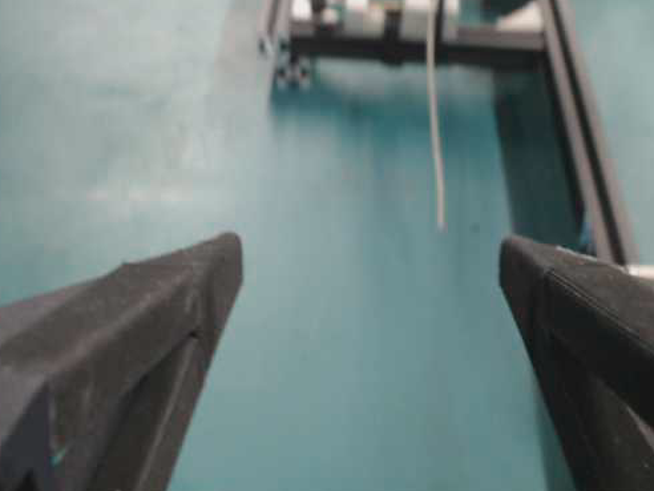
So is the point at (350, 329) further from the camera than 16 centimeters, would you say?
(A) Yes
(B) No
(A) Yes

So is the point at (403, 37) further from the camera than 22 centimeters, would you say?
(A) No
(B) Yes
(B) Yes

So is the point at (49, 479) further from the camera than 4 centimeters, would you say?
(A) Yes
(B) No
(A) Yes

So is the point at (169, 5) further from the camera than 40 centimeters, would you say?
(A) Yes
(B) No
(A) Yes

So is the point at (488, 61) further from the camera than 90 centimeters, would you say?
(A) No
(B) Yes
(A) No

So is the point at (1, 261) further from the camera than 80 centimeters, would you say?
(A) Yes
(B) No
(B) No

